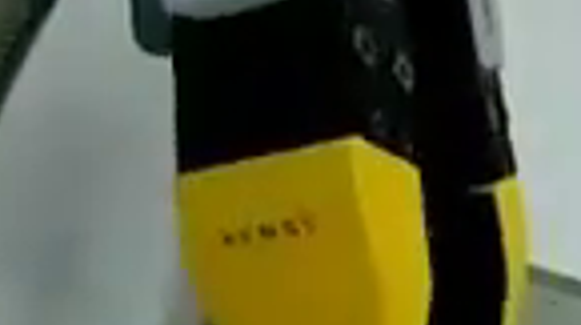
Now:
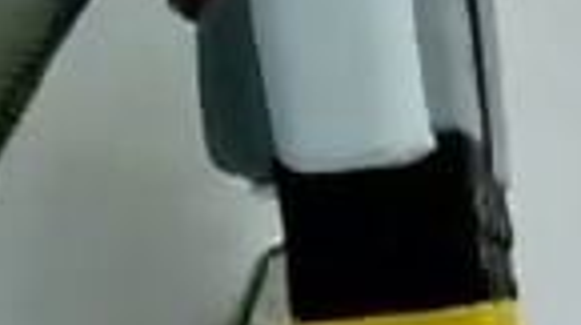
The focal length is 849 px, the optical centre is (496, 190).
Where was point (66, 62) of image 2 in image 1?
[43, 53]
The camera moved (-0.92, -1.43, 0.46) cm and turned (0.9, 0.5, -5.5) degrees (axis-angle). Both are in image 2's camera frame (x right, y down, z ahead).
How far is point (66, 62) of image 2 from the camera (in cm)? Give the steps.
In image 1: (43, 53)
Lens distortion: too large to triangulate
Depth ≈ 24.2 cm
